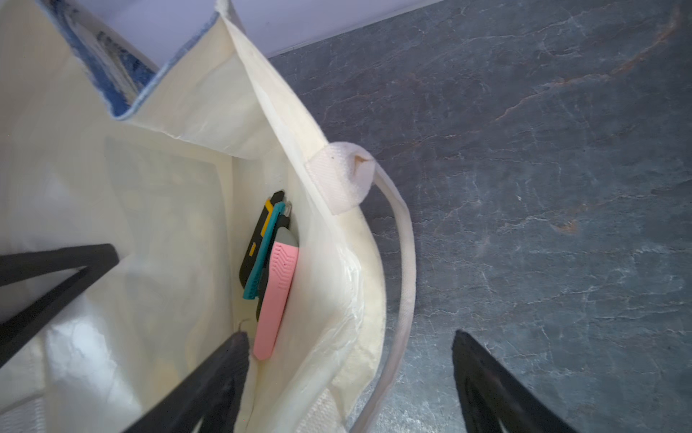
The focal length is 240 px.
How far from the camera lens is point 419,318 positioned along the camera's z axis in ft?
0.900

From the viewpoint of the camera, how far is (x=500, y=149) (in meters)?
0.273

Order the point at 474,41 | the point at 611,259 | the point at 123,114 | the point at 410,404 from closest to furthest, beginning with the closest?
the point at 123,114
the point at 611,259
the point at 410,404
the point at 474,41

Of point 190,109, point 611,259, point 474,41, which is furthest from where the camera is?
point 474,41

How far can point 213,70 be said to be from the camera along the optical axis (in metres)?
0.132

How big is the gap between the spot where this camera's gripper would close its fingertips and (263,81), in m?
0.121

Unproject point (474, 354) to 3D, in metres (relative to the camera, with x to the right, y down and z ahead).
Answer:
(0.042, 0.045, 0.081)

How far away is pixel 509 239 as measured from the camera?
0.253 metres

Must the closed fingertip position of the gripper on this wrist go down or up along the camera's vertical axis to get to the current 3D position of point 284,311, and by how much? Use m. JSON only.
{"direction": "down", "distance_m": 0.058}

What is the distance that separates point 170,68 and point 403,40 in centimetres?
34.1

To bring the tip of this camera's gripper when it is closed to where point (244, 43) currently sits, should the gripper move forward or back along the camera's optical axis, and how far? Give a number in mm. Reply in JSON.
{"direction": "forward", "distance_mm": 21}

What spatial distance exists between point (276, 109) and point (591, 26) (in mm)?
356

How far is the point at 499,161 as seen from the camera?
27.1cm

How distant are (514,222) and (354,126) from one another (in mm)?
234

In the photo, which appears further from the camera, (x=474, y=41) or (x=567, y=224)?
(x=474, y=41)

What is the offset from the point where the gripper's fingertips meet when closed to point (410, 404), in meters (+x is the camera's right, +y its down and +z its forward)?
(0.067, 0.144, 0.167)

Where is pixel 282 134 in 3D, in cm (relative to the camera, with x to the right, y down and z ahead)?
(-3.6, -3.9, 13.2)

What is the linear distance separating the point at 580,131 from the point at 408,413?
0.327 metres

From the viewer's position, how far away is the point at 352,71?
38.4cm

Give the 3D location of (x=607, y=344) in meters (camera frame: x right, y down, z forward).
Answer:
(0.224, 0.108, 0.209)

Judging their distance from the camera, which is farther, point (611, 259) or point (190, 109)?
point (611, 259)

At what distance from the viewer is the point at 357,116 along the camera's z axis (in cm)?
36.3

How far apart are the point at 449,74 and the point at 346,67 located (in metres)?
0.162

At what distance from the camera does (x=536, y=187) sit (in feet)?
0.826

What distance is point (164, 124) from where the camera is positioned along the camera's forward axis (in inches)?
5.31

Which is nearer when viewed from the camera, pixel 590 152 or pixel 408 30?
pixel 590 152

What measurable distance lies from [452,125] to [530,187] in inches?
4.27
